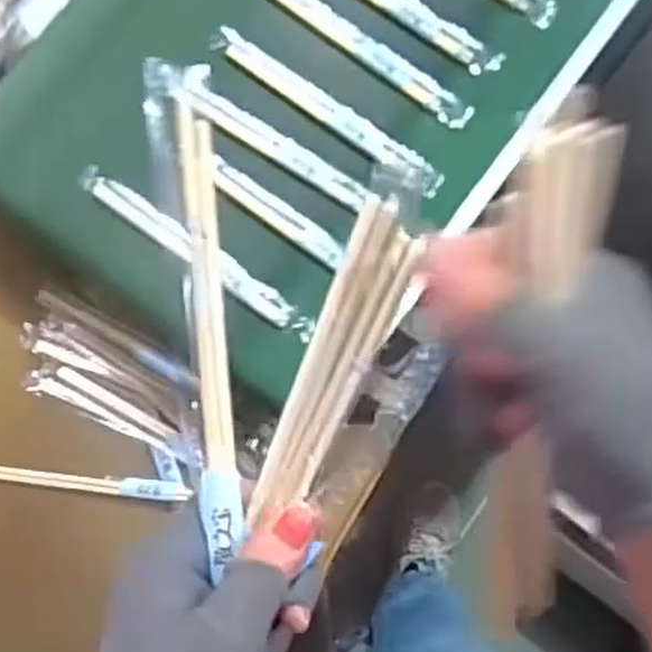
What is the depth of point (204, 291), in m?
0.326
